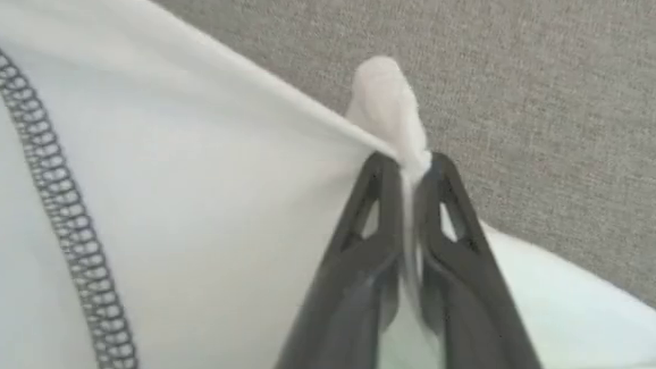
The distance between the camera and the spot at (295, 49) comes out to seventeen centimetres.
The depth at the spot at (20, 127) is fifteen centimetres.
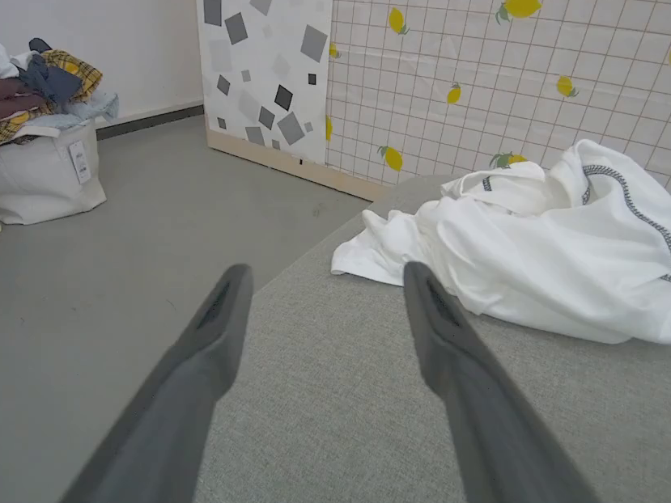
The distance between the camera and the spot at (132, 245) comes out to one hundred two centimetres.
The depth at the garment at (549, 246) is twenty-nine centimetres.
